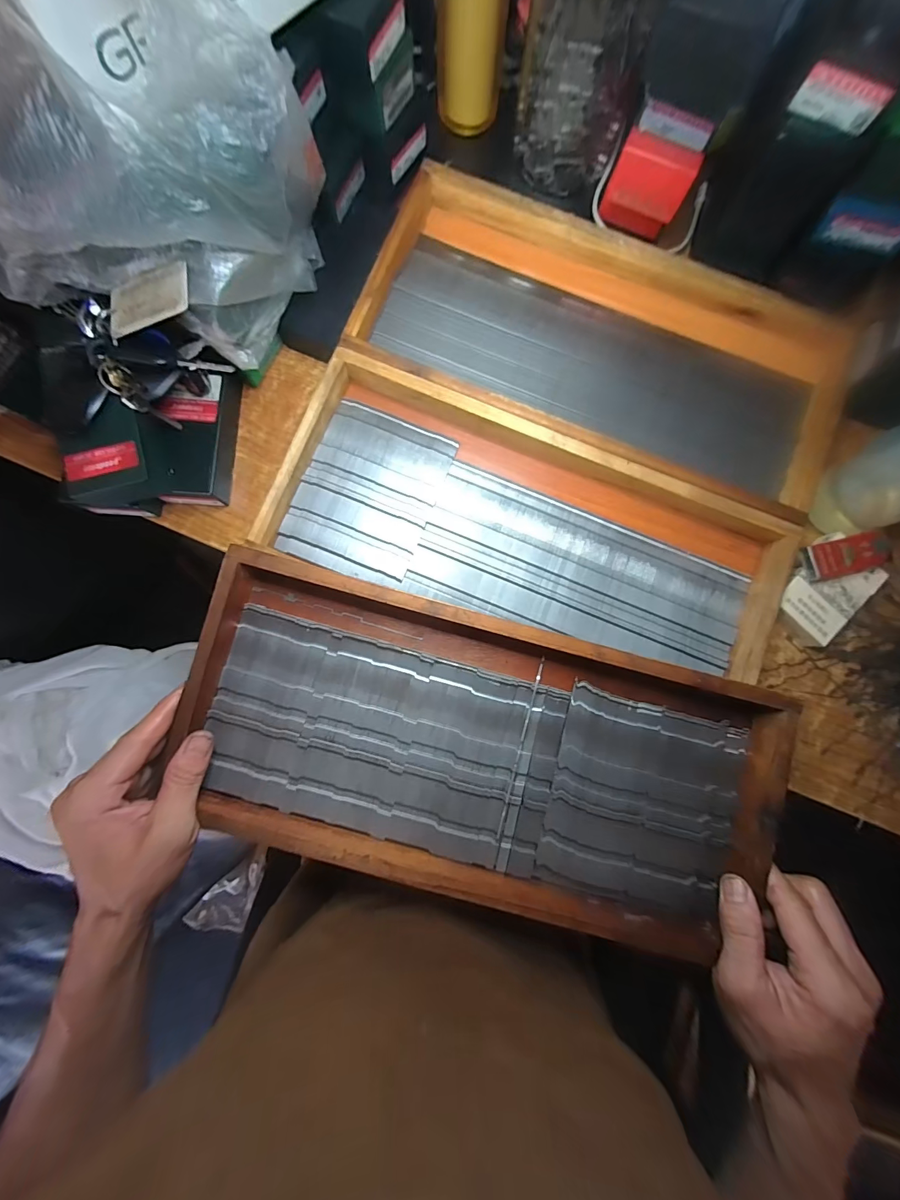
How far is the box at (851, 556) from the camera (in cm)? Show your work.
Endpoints: (803, 564), (889, 548)
Real size ≈ 7.5 cm
Size in the image = √((889 − 803)² + (564 − 548)²) = 87 px
Focal length ≈ 400 px
Depth = focal length × real size / size in the image = 400 × 7.5 / 87 = 34.5 cm
